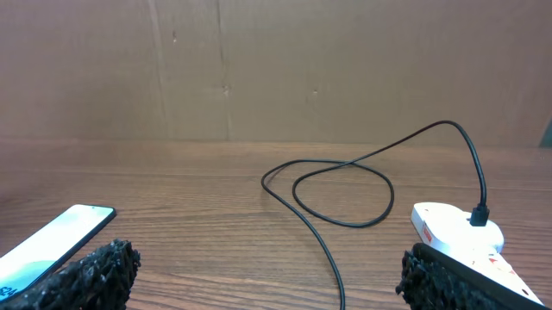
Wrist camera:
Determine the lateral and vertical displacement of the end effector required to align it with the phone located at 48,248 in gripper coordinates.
27.8 centimeters to the left and 17.7 centimeters down
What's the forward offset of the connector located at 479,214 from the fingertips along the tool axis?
15.6 centimeters
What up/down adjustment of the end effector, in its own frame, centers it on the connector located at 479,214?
9.9 centimeters down
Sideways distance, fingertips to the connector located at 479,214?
20.6 centimeters to the right
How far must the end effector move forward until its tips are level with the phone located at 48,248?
18.8 centimeters
